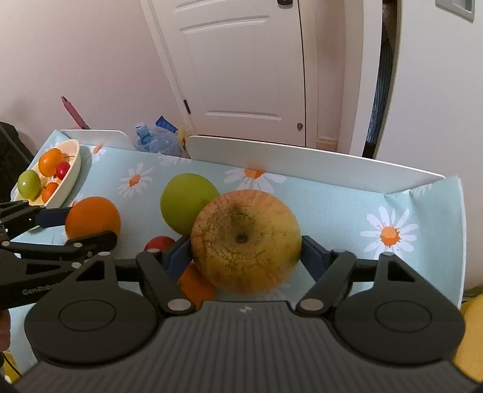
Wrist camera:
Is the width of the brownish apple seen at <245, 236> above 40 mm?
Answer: yes
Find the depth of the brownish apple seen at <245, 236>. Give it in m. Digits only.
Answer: 0.115
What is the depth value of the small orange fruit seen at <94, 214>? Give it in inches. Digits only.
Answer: 6.6
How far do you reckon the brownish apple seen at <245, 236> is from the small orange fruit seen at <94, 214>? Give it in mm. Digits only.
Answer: 145
